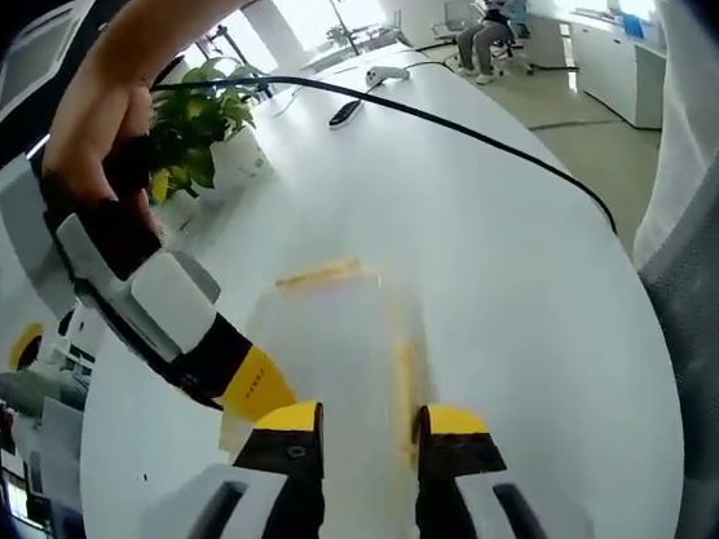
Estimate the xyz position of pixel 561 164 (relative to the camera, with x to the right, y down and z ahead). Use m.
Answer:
(0.227, -0.123, 0.231)

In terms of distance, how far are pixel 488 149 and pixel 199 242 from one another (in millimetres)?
538

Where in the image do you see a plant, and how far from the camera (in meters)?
[202, 120], 0.398 meters

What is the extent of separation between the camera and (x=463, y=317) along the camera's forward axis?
0.192 meters

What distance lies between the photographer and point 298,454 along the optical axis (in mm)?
67

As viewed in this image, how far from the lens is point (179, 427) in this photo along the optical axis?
0.241 meters

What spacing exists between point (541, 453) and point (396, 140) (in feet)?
1.397

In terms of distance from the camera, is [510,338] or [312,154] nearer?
[510,338]

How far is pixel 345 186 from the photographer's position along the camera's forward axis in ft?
1.191

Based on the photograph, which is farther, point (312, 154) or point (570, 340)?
point (312, 154)

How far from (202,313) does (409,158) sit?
33.7cm

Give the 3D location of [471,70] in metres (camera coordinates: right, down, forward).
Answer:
(1.129, -2.101, 2.115)

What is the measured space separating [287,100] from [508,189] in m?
1.236

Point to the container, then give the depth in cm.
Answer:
(345, 388), 19.0 cm

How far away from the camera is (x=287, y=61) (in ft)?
10.403

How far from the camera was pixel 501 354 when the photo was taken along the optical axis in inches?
6.43

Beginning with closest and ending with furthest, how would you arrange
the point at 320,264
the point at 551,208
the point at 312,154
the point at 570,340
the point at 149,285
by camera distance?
the point at 149,285
the point at 570,340
the point at 551,208
the point at 320,264
the point at 312,154

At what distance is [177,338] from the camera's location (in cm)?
6.8

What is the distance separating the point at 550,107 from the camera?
147.7cm
